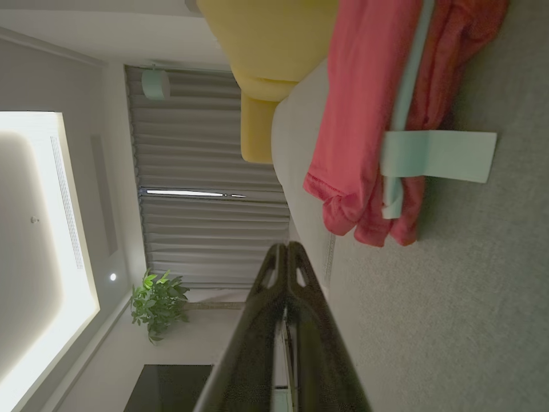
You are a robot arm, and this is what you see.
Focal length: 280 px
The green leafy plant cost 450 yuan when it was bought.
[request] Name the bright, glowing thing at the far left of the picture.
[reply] A ceiling light
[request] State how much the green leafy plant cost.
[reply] The green leafy plant cost 450 yuan.
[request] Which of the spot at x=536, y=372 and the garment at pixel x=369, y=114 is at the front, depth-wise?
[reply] the spot at x=536, y=372
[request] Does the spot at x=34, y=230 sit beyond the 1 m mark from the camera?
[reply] yes
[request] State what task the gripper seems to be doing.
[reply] It seems to be handling or folding a red garment on a grey surface that looks like a sofa.
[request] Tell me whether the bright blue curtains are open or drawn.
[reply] The curtains are grey rather than bright blue, and they are mostly drawn, with a narrow gap.
